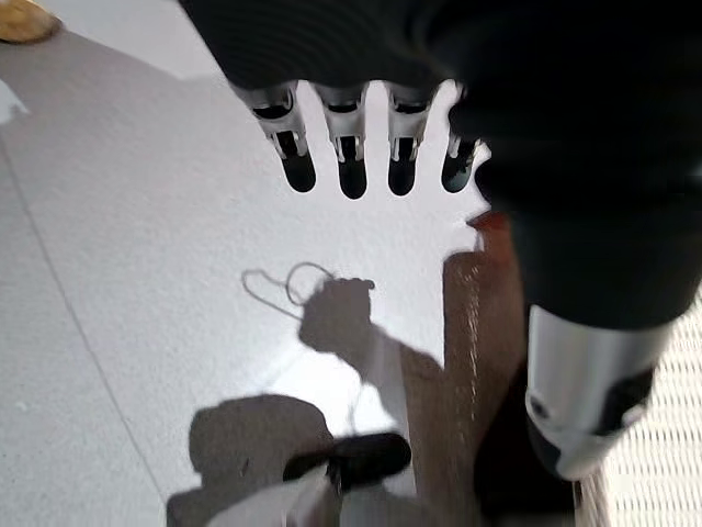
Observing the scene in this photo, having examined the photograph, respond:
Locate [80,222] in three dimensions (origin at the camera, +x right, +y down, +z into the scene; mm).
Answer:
(-457, -100, 566)

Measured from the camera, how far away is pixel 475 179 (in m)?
0.080

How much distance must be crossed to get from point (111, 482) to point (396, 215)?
599 millimetres

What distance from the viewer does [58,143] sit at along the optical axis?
0.599 metres

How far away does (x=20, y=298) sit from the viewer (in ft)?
1.722

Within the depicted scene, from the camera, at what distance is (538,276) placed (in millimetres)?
79

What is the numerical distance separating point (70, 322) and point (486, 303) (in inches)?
26.37

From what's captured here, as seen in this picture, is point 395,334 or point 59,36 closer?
point 395,334

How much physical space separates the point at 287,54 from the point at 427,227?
0.576 m

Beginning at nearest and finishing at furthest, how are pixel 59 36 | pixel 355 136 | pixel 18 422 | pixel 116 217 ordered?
pixel 355 136
pixel 18 422
pixel 116 217
pixel 59 36

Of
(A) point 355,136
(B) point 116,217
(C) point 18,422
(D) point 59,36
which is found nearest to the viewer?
(A) point 355,136

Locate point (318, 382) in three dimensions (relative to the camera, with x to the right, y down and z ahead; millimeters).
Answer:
(-63, 157, 543)

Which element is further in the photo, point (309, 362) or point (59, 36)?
point (59, 36)

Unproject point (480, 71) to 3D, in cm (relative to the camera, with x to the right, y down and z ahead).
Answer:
(2.2, -3.7, 6.1)

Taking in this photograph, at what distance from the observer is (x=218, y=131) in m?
0.644

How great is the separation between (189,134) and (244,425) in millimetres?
521

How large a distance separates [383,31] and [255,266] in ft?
1.775

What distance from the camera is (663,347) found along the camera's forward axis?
78mm

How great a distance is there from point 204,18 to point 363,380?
524 millimetres

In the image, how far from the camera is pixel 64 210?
56.8cm

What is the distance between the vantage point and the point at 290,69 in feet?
0.279

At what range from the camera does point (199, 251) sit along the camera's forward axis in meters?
0.575

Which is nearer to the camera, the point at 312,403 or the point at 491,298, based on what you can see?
the point at 312,403
